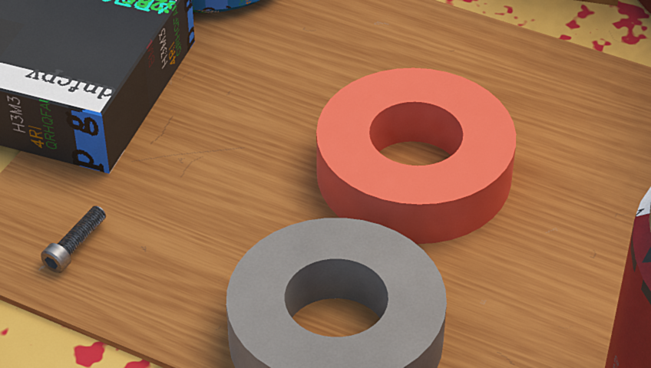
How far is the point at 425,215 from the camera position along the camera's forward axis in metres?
0.52

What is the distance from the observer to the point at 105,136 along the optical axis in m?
0.54

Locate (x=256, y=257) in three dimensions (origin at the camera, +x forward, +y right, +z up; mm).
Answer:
(502, -22, -23)

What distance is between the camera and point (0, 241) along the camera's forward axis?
1.748 ft

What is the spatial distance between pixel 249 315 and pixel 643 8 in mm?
226

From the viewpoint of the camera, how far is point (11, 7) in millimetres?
576

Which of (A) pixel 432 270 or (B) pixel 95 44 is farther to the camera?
(B) pixel 95 44

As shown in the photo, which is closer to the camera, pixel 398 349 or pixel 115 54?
pixel 398 349

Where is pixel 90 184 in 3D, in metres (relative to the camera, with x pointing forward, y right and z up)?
(0.552, -0.081, 0.000)

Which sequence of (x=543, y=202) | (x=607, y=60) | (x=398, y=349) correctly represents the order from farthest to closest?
(x=607, y=60), (x=543, y=202), (x=398, y=349)

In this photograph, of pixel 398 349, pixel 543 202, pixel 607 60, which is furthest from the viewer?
pixel 607 60

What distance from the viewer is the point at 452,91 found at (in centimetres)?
55.8

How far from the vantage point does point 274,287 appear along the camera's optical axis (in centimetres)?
49.3

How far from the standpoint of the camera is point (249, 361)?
479 millimetres

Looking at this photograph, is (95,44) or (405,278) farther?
(95,44)

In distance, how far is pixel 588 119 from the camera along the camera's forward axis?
576mm

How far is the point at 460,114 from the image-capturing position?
550 millimetres

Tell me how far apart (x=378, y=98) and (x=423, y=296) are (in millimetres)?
92

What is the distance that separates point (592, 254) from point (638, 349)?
0.393 feet

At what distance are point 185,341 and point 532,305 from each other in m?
0.11

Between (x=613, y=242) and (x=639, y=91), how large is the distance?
3.09 inches

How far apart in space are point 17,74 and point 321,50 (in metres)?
0.12

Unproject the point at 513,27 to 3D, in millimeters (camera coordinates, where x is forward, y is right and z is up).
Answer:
(613, 72, 60)
